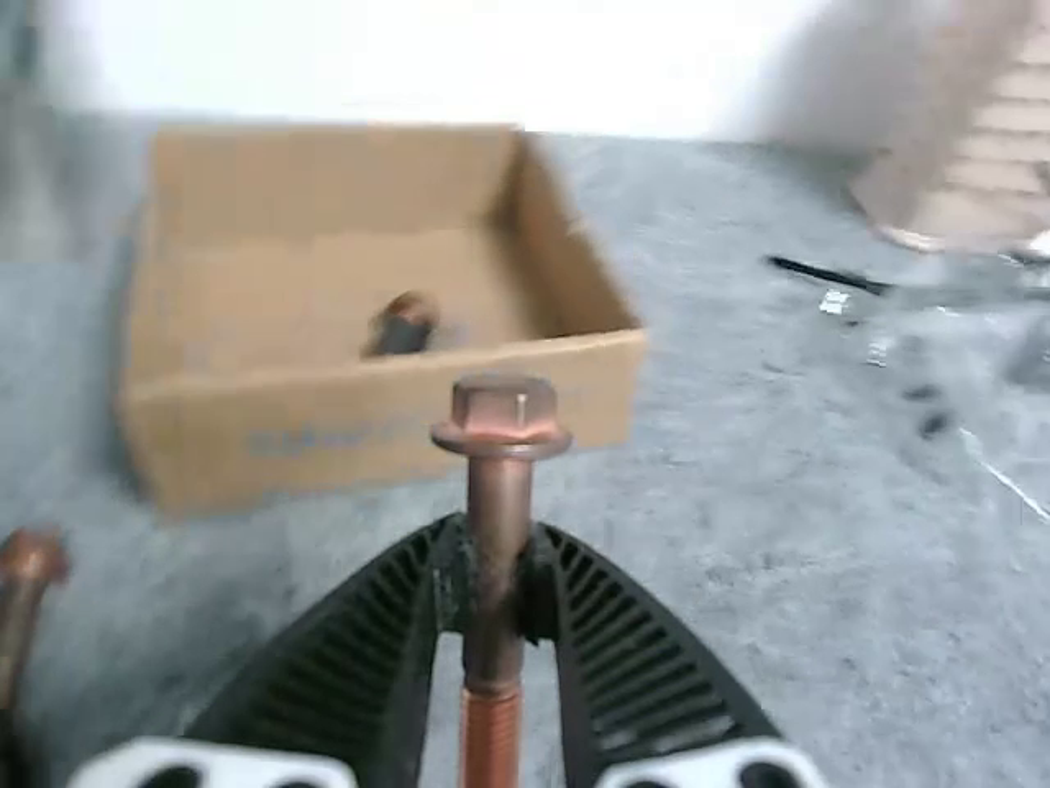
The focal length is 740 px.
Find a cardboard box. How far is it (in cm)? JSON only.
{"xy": [246, 409], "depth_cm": 20.3}
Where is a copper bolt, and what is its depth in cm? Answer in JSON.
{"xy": [496, 434], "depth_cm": 11.1}
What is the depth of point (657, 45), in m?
0.424
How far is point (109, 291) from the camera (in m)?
0.293
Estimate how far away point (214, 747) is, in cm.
7.4
